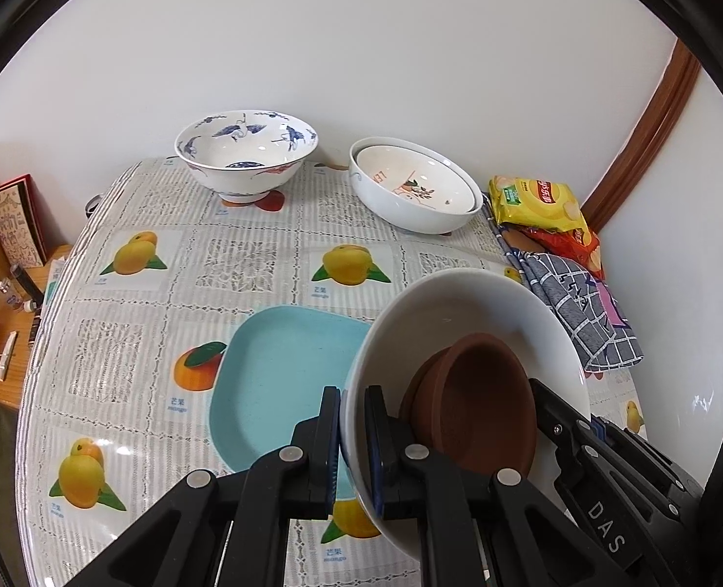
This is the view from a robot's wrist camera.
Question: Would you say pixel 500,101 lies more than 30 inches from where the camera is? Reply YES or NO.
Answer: NO

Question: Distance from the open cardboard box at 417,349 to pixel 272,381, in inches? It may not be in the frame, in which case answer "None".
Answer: None

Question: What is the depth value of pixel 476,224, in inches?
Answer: It's 18 inches away.

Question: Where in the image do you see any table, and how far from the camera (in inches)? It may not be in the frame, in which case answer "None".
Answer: 239,268, 11 inches

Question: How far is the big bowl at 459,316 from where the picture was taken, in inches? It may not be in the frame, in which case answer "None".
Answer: Depth: 5 inches.

